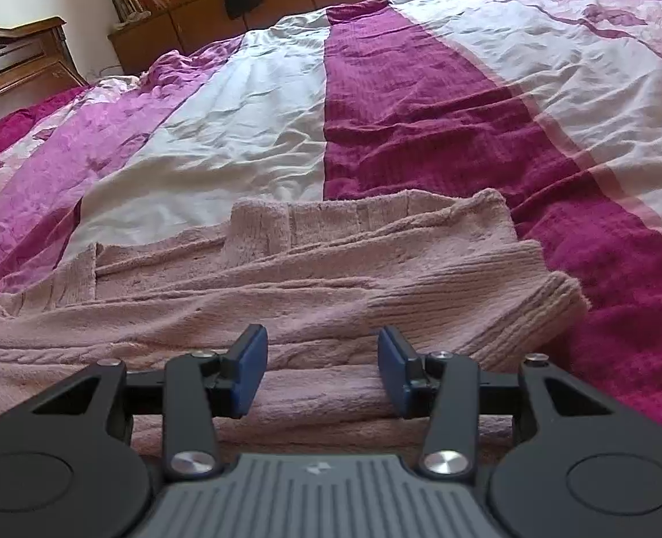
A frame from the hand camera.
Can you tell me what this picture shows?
A dark gripper with two open fingers is in front of a soft pink ribbed garment lying on a bed with a magenta, white and pink cover, with wooden furniture in the background.
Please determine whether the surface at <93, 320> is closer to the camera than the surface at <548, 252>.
Nope.
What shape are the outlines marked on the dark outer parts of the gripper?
They are rounded, like circles or ovals.
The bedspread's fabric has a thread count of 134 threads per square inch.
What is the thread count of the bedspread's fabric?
134 threads per square inch
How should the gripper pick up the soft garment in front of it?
Pinch a raised fold gently and lift it slowly so the fabric doesn't snag or stretch.
